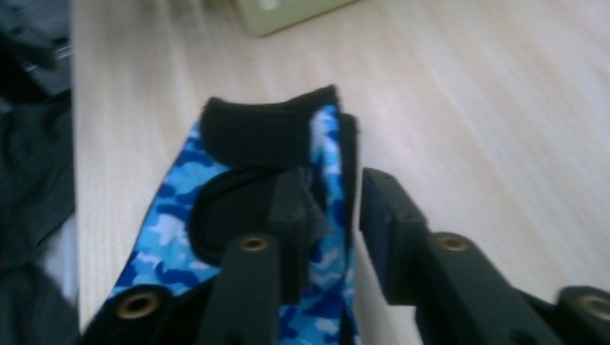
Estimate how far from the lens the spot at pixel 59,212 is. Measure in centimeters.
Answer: 24.3 centimeters
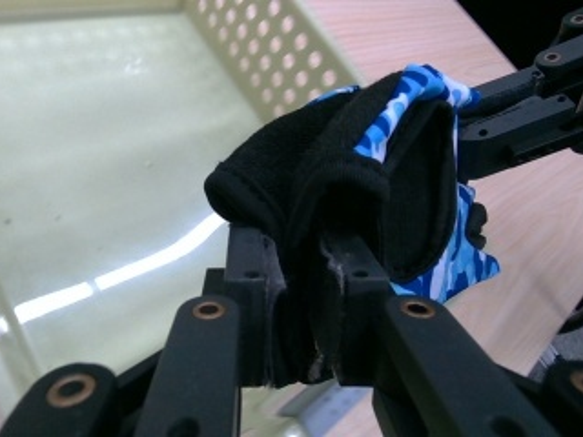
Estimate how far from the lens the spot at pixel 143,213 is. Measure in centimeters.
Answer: 21.5 centimeters
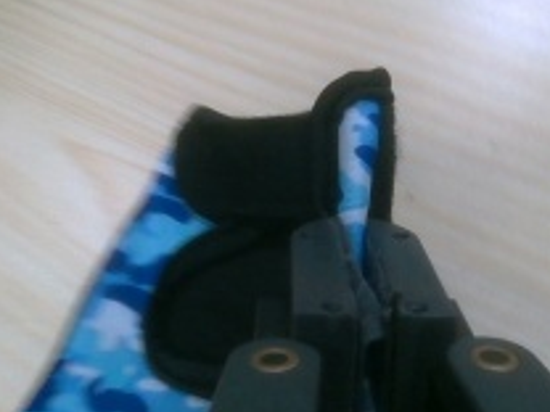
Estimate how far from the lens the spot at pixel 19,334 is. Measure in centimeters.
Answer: 15.0 centimeters
